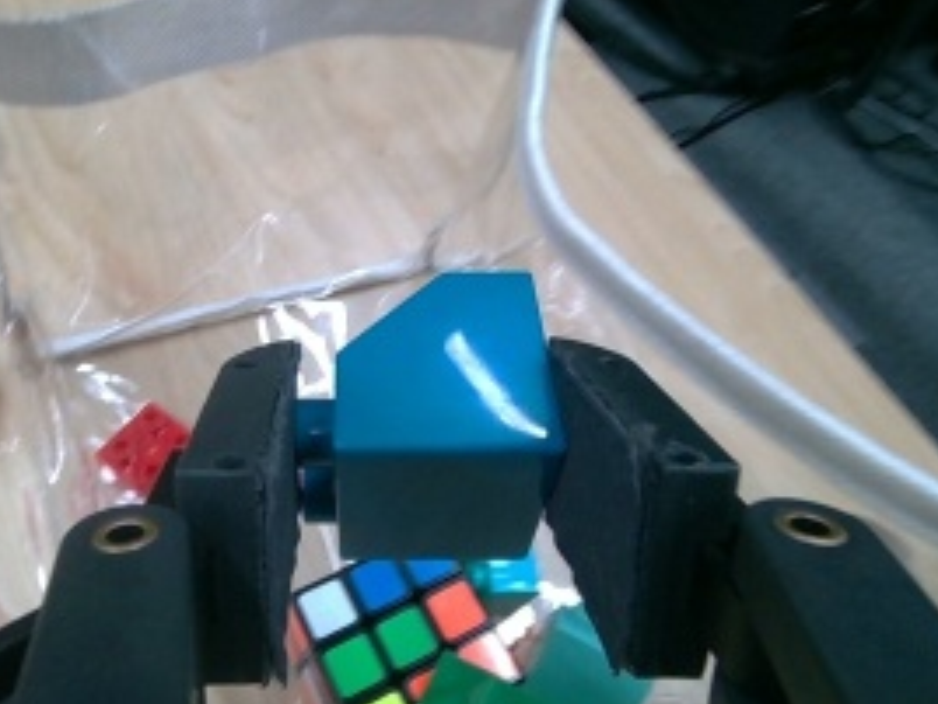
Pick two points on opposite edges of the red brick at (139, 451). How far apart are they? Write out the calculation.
Real size ≈ 2.9 cm
Edge pixels: (121, 475), (170, 415)
Size in the image = √((170 − 121)² + (475 − 415)²) = 77 px
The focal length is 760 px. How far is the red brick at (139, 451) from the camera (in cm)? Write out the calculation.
Depth = focal length × real size ÷ size in the image = 760 × 2.9 ÷ 77 = 28.6 cm
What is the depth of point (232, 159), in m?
0.41
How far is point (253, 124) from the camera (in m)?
0.43
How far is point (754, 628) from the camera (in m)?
0.06
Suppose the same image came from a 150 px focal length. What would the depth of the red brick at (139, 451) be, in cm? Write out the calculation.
Depth = focal length × real size ÷ size in the image = 150 × 2.9 ÷ 77 = 5.6 cm
